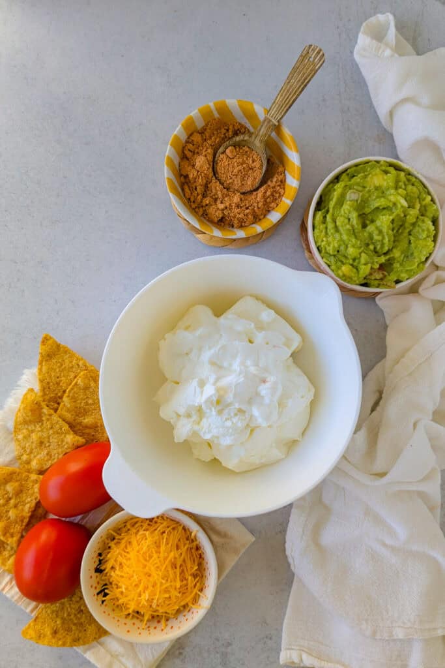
how far is it the yellow striped bowl seen at (274, 146) to the gold measuring spoon seen at (279, 107)
Measure in mm. Just the number.

41

Distance of the white ceramic bowl seen at (139, 379) from the lens, in mm? Just the number.

638

What's the camera's distance to the yellow striped bowl seen at (274, 146), in mm? Just the number.

684

Depth to the woven basket holder seen at (320, 267), please. Measure in mm. Just the number.

683

Tell me the distance between the camera and the gold measuring spoon. Measure in mm. Just the number.

650

Is the distance from the camera to the point at (257, 279) greater than the distance to the point at (92, 205)?

Nope.

How much distance separates the camera from the point at (10, 151), in mm? Just the number.

731

